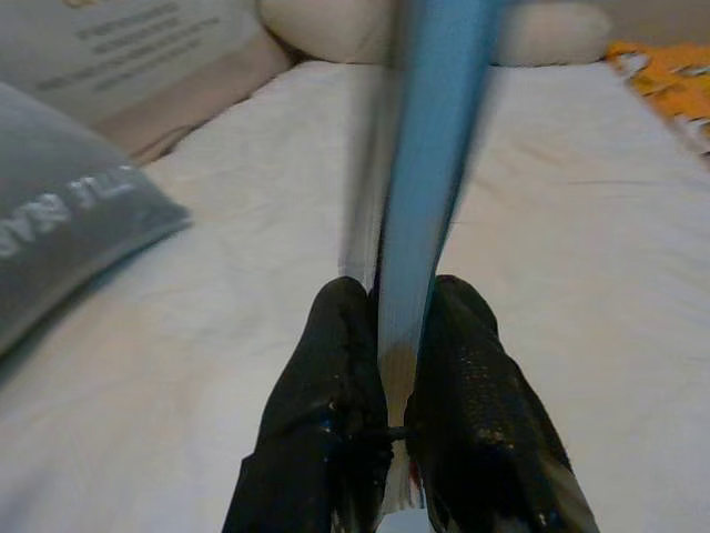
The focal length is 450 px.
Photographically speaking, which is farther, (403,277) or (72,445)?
(72,445)

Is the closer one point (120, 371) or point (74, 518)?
point (74, 518)

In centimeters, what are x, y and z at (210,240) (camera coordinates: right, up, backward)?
(-14.9, 2.2, -46.1)

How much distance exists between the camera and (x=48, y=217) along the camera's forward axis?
1.125 feet

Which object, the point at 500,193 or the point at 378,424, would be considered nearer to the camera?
the point at 378,424

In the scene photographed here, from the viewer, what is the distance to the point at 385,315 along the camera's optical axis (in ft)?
0.240

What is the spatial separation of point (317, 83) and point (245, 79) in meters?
0.142

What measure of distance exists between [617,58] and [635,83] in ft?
0.480

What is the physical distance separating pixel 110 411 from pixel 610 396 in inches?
13.10

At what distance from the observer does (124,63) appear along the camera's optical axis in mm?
646

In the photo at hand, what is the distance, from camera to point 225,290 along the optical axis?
395 millimetres

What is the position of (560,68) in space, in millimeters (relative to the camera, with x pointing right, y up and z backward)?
(407, 383, -887)

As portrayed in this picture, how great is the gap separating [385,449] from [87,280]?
16.19 inches

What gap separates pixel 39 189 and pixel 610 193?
21.96 inches

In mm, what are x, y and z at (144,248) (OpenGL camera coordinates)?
(-212, 14, -451)

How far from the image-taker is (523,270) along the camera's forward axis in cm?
40.7

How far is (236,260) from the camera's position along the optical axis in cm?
43.2

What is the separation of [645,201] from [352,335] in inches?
21.03

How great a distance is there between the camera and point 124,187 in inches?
16.19

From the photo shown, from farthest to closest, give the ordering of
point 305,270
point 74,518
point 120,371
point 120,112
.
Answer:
point 120,112
point 305,270
point 120,371
point 74,518

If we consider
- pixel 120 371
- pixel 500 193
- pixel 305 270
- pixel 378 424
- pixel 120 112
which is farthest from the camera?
pixel 120 112

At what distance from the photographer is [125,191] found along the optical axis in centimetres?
41.1

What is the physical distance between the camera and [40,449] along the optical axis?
27.9cm
